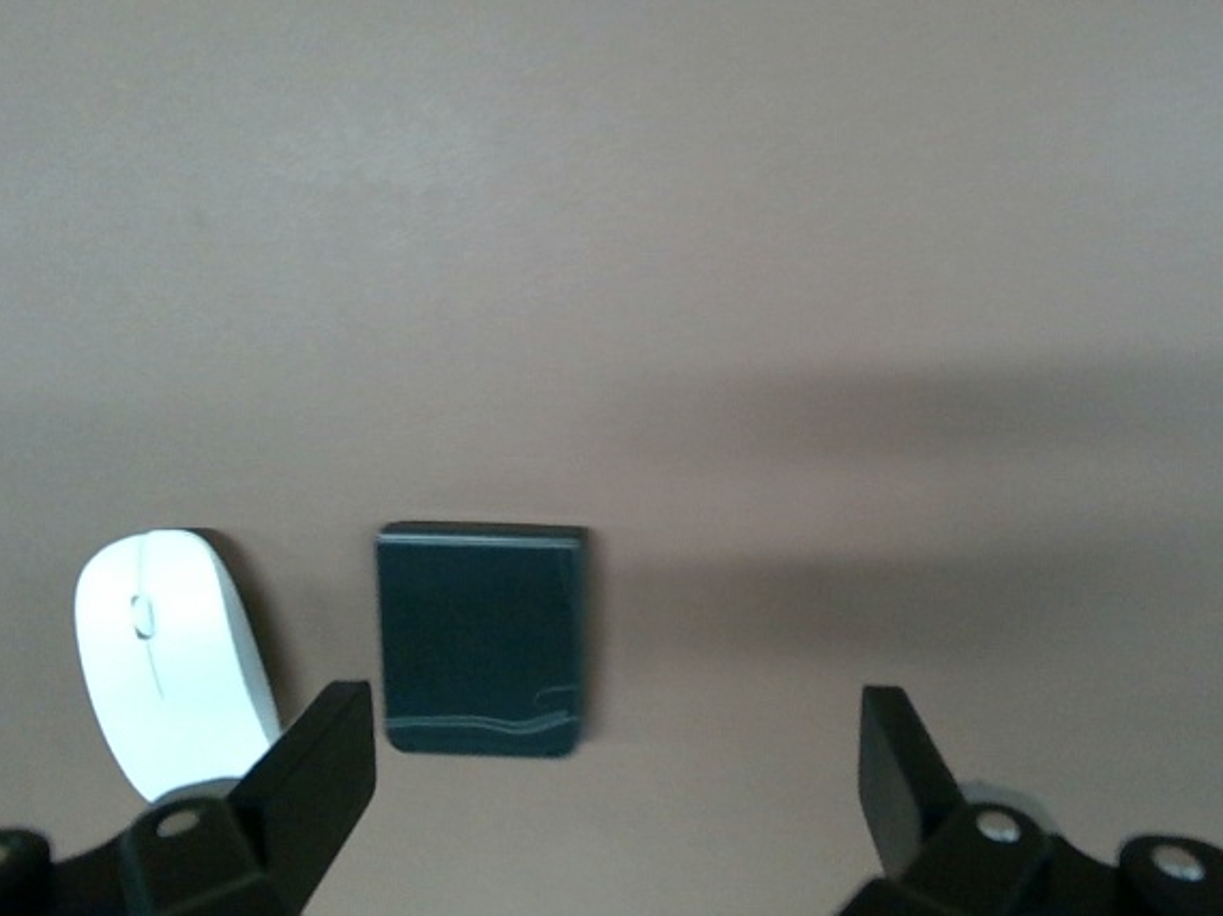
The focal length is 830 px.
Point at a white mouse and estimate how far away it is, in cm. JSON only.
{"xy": [174, 678], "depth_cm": 29.5}
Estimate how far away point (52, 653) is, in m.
0.321
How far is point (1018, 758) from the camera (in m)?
0.309
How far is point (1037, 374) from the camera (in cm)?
28.6
